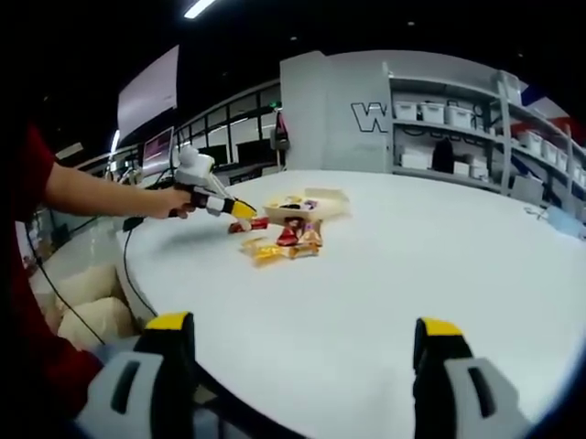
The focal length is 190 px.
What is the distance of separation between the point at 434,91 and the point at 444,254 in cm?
247.2

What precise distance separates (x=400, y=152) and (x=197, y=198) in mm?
2416

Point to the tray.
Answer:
[320,203]

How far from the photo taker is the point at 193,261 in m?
0.288

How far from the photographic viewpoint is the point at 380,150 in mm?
1074

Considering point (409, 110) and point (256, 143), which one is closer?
point (409, 110)

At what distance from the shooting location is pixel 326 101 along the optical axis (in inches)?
84.37

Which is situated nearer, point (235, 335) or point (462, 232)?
point (235, 335)

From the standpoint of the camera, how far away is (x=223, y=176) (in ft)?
6.863

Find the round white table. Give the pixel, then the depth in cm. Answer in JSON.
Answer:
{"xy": [384, 275], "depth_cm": 22.0}

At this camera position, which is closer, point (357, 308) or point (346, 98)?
point (357, 308)

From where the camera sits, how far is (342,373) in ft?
0.375

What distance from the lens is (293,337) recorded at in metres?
0.154

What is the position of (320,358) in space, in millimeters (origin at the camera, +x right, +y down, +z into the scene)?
(17, 106, 131)

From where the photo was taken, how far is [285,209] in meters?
0.401

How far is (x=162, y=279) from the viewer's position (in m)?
0.237

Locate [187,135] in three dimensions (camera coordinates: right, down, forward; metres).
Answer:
(-2.963, -2.464, 4.044)

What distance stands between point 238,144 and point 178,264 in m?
3.427

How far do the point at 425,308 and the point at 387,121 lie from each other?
265.0 centimetres
